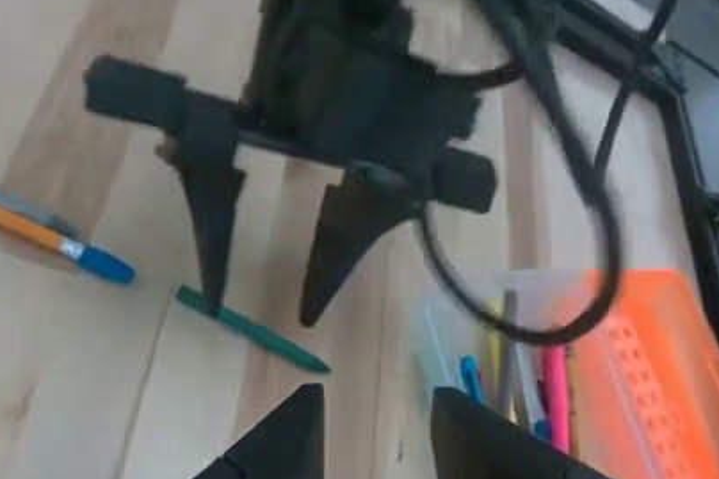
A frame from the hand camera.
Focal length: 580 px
In terms of horizontal position, does the gripper sit left of the pink pen near (556,376)? Write 1 for yes and 0 for no.
1
In the picture, would the green pen near (266,339) be moved right or left to get to the pink pen near (556,376)?
right
If we drive the gripper forward 30 centimeters, do the fingertips stop short of the point where they'd be even with the pink pen near (556,376)? Write 1 for yes and 0 for no.
0
